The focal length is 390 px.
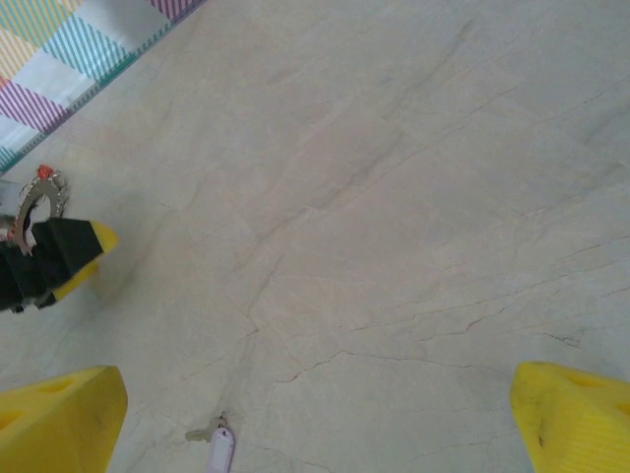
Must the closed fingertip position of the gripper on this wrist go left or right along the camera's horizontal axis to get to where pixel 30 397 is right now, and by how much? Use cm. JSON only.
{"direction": "left", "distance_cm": 5.6}

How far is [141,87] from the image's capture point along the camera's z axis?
530mm

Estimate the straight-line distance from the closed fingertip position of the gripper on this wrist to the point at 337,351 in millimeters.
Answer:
202

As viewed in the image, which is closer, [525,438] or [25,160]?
[525,438]

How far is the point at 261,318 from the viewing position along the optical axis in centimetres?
33.2

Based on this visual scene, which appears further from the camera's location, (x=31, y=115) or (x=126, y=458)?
(x=31, y=115)

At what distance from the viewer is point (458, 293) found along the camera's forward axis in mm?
252

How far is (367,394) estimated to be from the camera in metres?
0.269

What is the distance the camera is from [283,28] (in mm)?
400

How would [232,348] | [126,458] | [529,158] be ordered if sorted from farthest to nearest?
[126,458]
[232,348]
[529,158]

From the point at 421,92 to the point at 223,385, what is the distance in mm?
294

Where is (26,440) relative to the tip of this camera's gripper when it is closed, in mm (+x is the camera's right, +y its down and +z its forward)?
(-49, -1, -29)

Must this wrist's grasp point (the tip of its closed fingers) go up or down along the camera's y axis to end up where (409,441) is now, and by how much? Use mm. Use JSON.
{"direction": "down", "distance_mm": 96}

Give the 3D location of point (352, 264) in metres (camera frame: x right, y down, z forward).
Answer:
(0.033, 0.020, 0.297)

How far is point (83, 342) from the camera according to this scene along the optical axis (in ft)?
1.532

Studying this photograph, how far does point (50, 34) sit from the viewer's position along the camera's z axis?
0.538m

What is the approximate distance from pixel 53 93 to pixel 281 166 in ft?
1.654

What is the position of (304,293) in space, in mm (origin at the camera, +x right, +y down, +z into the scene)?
(-5, 45, 314)

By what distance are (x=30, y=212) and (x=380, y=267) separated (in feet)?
2.032

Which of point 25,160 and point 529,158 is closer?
point 529,158

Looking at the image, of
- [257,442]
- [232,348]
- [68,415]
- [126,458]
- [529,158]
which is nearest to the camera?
[68,415]

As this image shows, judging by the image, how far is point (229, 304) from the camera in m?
0.354

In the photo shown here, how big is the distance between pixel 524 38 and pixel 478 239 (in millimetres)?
145

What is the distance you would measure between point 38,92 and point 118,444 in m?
0.558

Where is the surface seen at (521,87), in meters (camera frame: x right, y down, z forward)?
(0.143, -0.102, 0.260)

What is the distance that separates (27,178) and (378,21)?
657 mm

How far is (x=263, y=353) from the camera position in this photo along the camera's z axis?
32.2 centimetres
